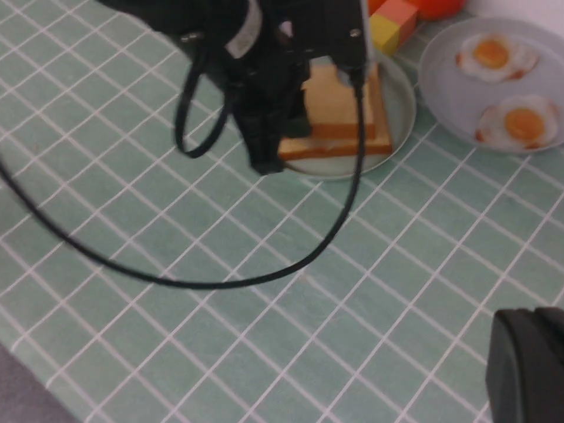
What's the actual width across the fried egg at pixel 495,59 (cm)? Use a full sentence.
The width across the fried egg at pixel 495,59 works out to 7.9 centimeters.
